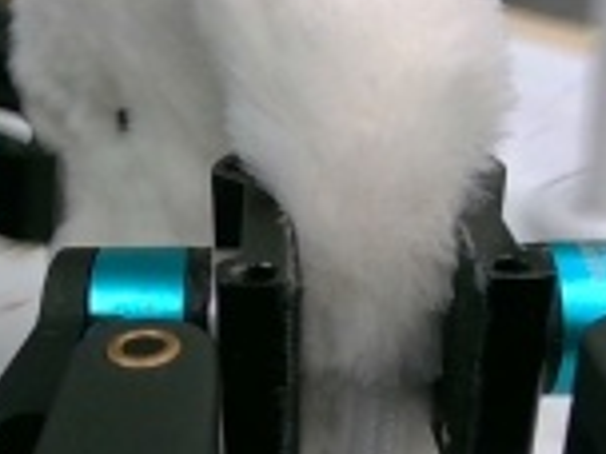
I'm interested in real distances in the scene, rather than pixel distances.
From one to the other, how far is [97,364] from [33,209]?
0.130m

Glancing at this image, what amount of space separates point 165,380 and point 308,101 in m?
0.040

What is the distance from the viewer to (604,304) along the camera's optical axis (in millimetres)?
88

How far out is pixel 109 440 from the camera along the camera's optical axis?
0.201ft

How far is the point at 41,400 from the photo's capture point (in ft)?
0.246

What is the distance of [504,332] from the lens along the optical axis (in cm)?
8.6

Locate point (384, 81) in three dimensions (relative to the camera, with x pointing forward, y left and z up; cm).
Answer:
(9.7, -0.9, 1.6)

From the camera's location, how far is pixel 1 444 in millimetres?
72

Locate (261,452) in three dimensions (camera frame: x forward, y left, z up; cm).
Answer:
(8.8, 0.4, -2.3)

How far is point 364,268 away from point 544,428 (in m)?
0.199

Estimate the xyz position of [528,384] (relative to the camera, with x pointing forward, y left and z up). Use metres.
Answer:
(0.088, -0.023, -0.016)

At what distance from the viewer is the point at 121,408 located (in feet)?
0.213

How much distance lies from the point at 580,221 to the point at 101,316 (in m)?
0.297

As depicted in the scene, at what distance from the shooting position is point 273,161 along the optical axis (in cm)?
9.9

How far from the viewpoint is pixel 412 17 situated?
99mm

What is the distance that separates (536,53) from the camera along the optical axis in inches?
21.36
